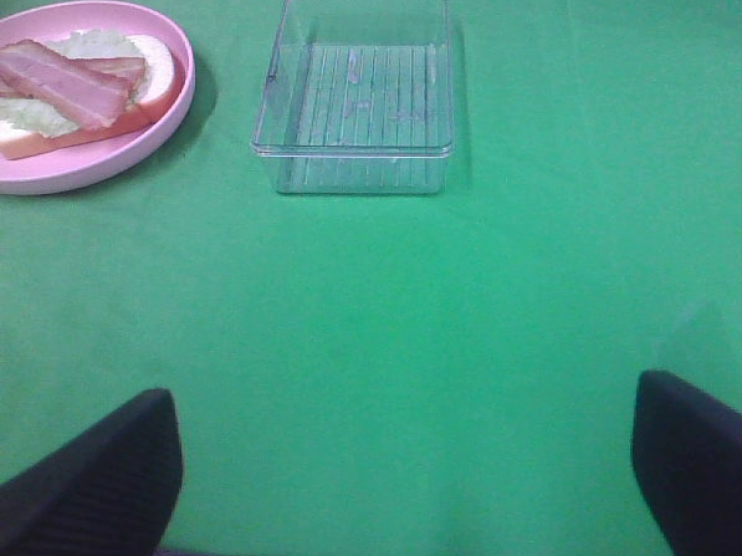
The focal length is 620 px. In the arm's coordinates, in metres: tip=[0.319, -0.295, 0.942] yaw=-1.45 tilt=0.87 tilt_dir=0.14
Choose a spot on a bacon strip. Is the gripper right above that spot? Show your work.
Bacon strip: pixel (90, 97)
Spot straight below the gripper: (395, 535)
Gap right in the image: about -0.225 m
Gap up in the image: about 0.299 m
Image right, in the arm's axes = (cos(yaw), sin(yaw)) = (cos(-1.45), sin(-1.45)) = (0.121, -0.993)
Image up, in the arm's axes = (-sin(yaw), cos(yaw)) = (0.993, 0.121)
Move = gap right * image right + gap up * image up = -0.225 * (0.121, -0.993) + 0.299 * (0.993, 0.121) = (0.270, 0.260) m
Target = tip + move = (0.319, -0.295) + (0.270, 0.260) = (0.589, -0.035) m
Length of the move = sqrt(0.270^2 + 0.260^2) = 0.375 m
Lined up (within 0.02 m)? 0.375 >= 0.02, so no
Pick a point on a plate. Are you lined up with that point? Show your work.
Plate: pixel (70, 168)
Spot straight below the gripper: (395, 535)
Gap right in the image: about -0.220 m
Gap up in the image: about 0.229 m
Image right, in the arm's axes = (cos(yaw), sin(yaw)) = (cos(-1.45), sin(-1.45)) = (0.121, -0.993)
Image up, in the arm's axes = (-sin(yaw), cos(yaw)) = (0.993, 0.121)
Move = gap right * image right + gap up * image up = -0.220 * (0.121, -0.993) + 0.229 * (0.993, 0.121) = (0.201, 0.246) m
Target = tip + move = (0.319, -0.295) + (0.201, 0.246) = (0.520, -0.049) m
Length of the move = sqrt(0.201^2 + 0.246^2) = 0.318 m
Lined up (within 0.02 m)? 0.318 >= 0.02, so no
